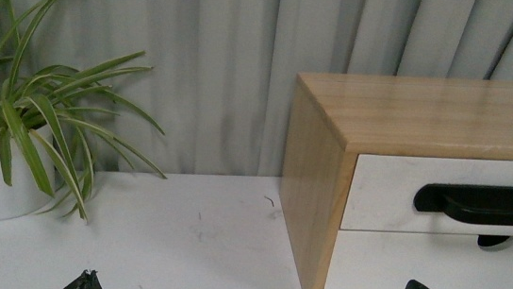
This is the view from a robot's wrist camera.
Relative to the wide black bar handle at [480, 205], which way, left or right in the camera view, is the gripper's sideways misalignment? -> left
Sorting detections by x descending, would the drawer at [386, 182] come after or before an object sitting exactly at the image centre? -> before
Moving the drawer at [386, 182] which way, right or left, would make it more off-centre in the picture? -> right
